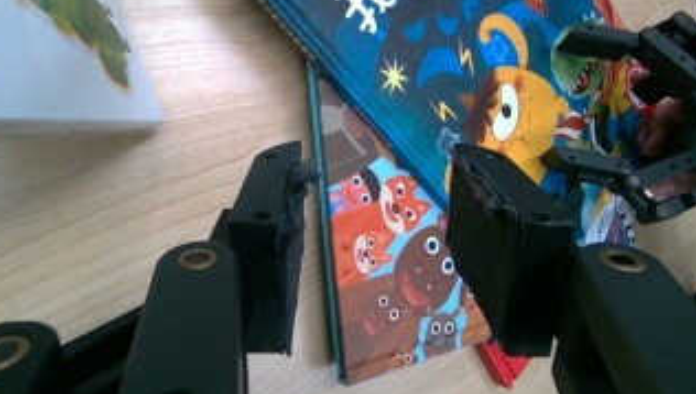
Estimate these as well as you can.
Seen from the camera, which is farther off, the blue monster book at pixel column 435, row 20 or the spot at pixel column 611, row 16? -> spot at pixel column 611, row 16
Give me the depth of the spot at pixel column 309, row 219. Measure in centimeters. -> 24.5
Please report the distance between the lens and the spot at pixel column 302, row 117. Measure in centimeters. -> 24.5
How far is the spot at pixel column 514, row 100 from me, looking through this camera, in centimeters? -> 28.8
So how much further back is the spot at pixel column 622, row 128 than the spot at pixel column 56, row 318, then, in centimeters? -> 16.1
